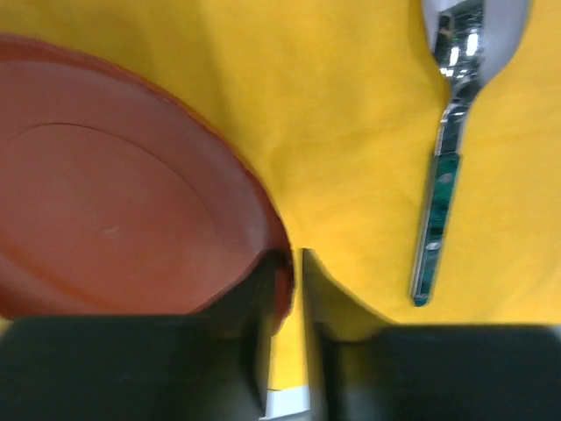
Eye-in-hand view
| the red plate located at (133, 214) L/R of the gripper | left |
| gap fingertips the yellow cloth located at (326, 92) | 0.07 meters |
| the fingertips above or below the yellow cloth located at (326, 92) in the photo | below |
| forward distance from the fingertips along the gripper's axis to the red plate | 0.02 meters |
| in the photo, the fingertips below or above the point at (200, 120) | below |
